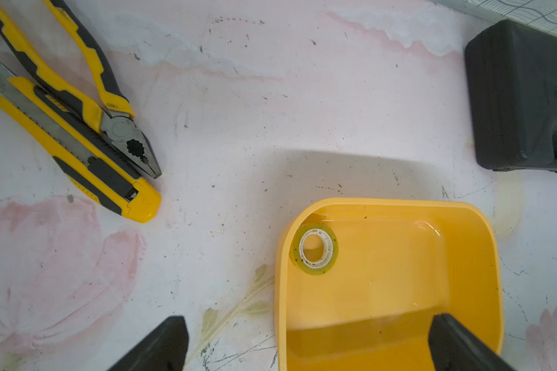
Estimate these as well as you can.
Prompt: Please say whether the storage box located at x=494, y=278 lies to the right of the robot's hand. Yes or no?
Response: Yes

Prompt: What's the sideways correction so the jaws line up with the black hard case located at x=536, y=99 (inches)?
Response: For the black hard case located at x=536, y=99: 12.0 in to the right.

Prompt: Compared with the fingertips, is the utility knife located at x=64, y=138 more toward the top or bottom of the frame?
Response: The utility knife located at x=64, y=138 is nearer the top of the frame than the fingertips.

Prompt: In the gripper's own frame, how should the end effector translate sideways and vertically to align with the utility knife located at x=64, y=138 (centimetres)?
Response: In gripper coordinates, pointing the fingers straight at the utility knife located at x=64, y=138 calls for a shift of 18.9 cm to the left and 2.7 cm up.

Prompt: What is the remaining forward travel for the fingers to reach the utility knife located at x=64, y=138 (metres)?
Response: That'd be 0.131 m.

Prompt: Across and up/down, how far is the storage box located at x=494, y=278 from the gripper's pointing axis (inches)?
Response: Aligning the claw with the storage box located at x=494, y=278 in the end effector's frame takes 7.9 in to the right and 4.9 in down.

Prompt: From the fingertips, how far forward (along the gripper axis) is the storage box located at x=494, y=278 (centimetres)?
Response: Approx. 14.4 cm.

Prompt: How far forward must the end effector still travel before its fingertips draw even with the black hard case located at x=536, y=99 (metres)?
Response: That'd be 0.295 m.

